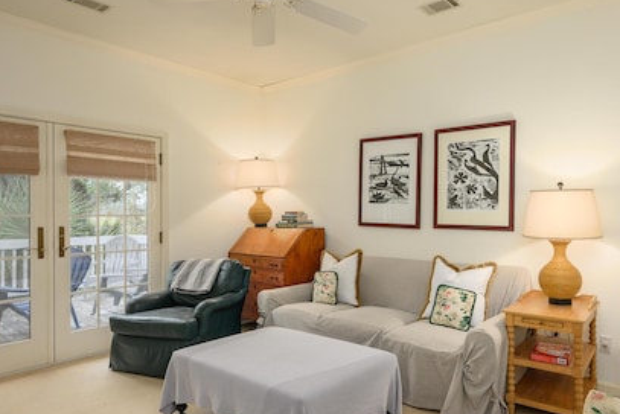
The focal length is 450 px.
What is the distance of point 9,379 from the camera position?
377 centimetres

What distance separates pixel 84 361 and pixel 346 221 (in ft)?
8.58

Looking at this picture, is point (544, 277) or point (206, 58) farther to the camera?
point (206, 58)

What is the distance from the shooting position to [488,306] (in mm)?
3146

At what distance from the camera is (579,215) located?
257cm

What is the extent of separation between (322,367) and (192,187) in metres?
3.07

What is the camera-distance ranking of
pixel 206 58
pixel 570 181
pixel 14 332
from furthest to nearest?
pixel 206 58 → pixel 14 332 → pixel 570 181

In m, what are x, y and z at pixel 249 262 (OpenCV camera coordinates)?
(-0.60, 0.59, 4.84)

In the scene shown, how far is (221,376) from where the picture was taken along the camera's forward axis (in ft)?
8.14

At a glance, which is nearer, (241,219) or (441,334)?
(441,334)

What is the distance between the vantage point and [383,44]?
4020mm

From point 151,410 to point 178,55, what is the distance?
10.4 feet

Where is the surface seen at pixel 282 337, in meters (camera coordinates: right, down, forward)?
(-0.16, 0.86, 2.99)

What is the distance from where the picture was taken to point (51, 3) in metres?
3.62

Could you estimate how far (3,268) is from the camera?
3.88 metres

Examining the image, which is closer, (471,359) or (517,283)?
(471,359)

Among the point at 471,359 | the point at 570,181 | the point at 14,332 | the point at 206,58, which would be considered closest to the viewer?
the point at 471,359

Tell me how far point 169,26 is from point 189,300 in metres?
2.30

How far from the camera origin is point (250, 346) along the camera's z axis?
2.83 m

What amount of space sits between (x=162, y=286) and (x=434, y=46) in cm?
347

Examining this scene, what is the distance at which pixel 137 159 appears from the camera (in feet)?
15.0

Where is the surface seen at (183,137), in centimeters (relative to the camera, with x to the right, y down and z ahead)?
(-126, -71, 492)

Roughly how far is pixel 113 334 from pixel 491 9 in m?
3.96
